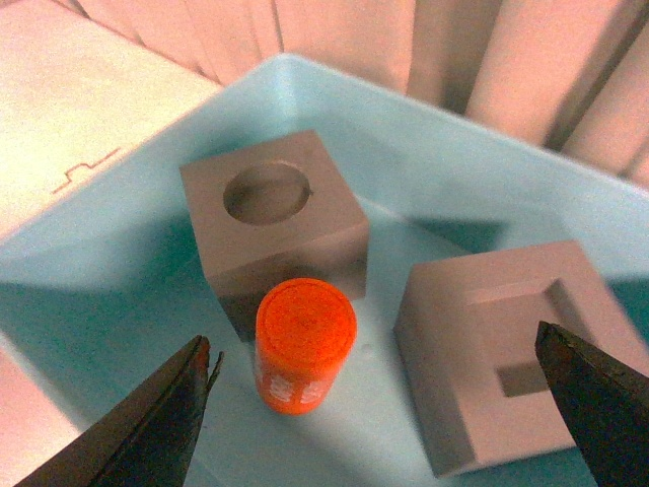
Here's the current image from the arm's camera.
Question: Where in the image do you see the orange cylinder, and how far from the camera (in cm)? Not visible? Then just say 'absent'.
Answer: [305, 344], 17.0 cm

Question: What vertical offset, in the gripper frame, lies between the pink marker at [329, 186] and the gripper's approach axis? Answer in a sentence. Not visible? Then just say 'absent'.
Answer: absent

